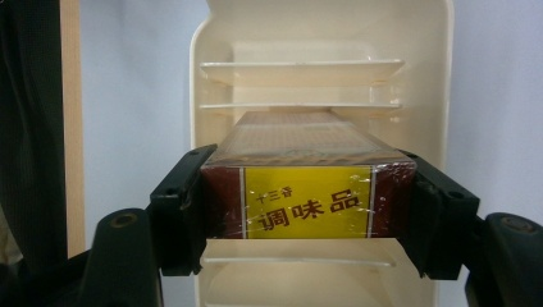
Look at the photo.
As far as I can tell, the flat red-and-yellow seasoning box at column 307, row 192 is 3.0 in from the camera.
As far as I can tell, pixel column 535, row 86 is 8.6 in from the camera.
Measured from the camera, pixel column 128, row 169 is 9.7 in away.
A string stretched from pixel column 16, row 17 to pixel column 520, row 195 would measure 18.9 in.
